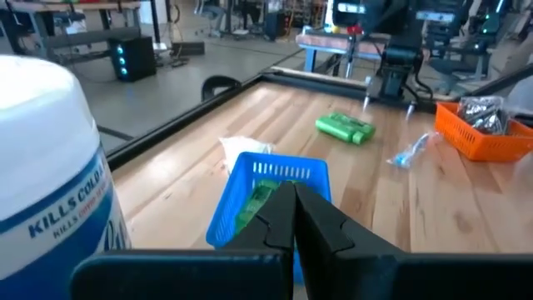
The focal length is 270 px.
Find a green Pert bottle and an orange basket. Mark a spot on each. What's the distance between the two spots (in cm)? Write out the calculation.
Green Pert bottle: at (343, 126), depth ≈ 52.1 cm
Orange basket: at (484, 147), depth ≈ 46.3 cm
Offset across the image ≈ 23.3 cm
Depth offset = 52.1 − 46.3 = 5.8 cm
Straight-line distance = √(offset across the image² + depth offset²) = √(23.3² + 5.8²) = 24.0 cm
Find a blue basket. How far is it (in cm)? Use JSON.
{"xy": [278, 167], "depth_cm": 35.3}
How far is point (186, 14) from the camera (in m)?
5.587
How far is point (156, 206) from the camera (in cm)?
34.1
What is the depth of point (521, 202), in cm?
39.1
